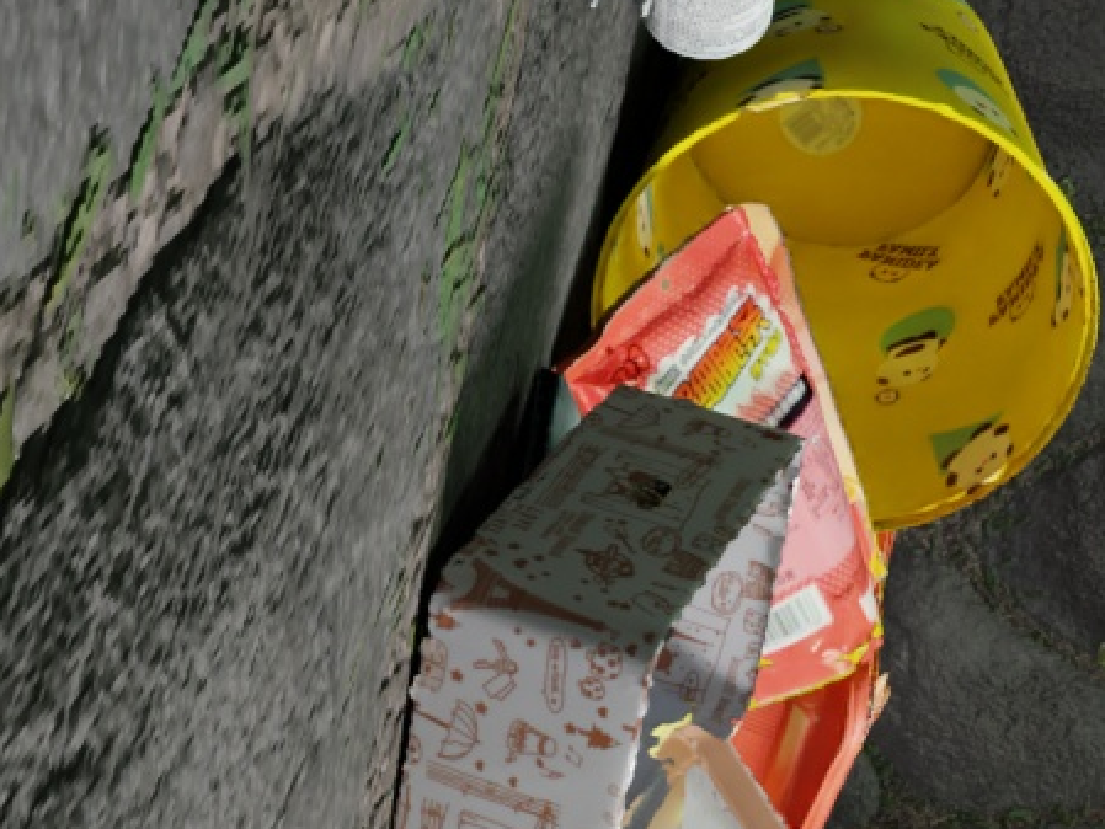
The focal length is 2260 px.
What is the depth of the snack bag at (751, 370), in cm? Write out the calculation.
Edge pixels: (662, 261), (806, 695)
Actual size ≈ 20.2 cm
Size in pixels = √((806 - 662)² + (695 - 261)²) = 457 px
Distance from the camera = focal length · actual size / size in pixels = 2260 · 20.2 / 457 = 99.9 cm
